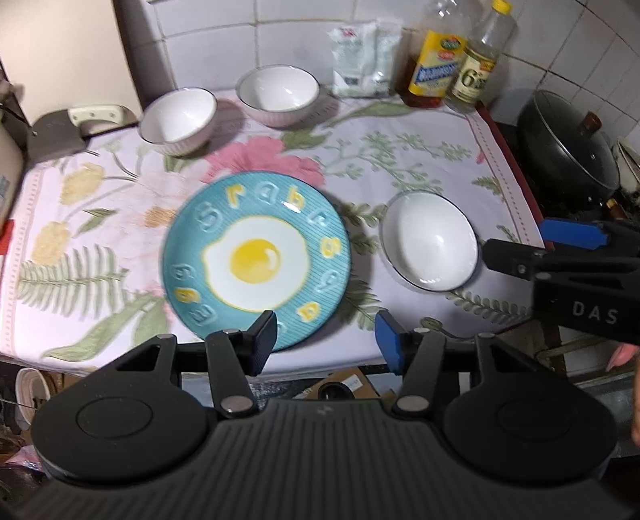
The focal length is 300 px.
Depth reading at point column 177, row 19?
(A) 0.155 metres (B) 0.299 metres
Answer: B
In terms of depth, which comes first from the camera: point column 365, row 240 or point column 408, row 457?
(A) point column 365, row 240 (B) point column 408, row 457
Answer: B
What is the distance between point column 365, row 240 and point column 283, row 167, measured point to point?
(A) 0.286 metres (B) 0.078 metres (C) 0.150 metres (D) 0.041 metres
Answer: C
Checking: how far is point column 438, row 249 from my camera right now?
(A) 0.722 metres (B) 0.366 metres
Answer: B
I'd like the distance from the camera to point column 283, row 167.
(A) 0.191 metres (B) 0.394 metres
Answer: B
